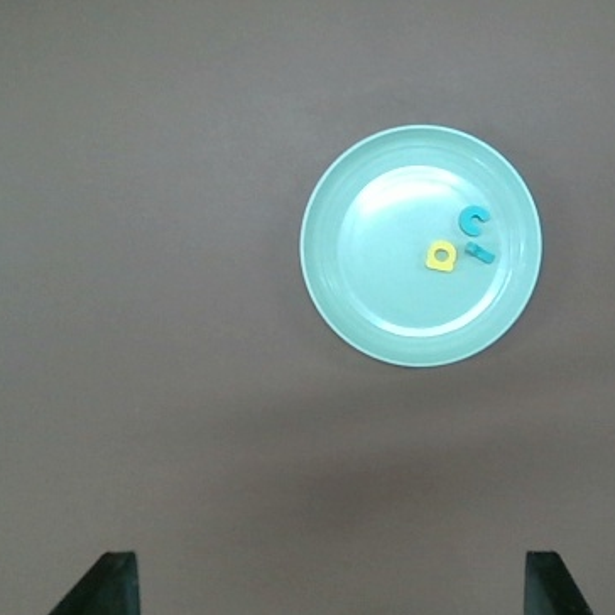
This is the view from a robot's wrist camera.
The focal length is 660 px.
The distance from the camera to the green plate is 54.9 cm.
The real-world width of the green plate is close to 19.6 cm.
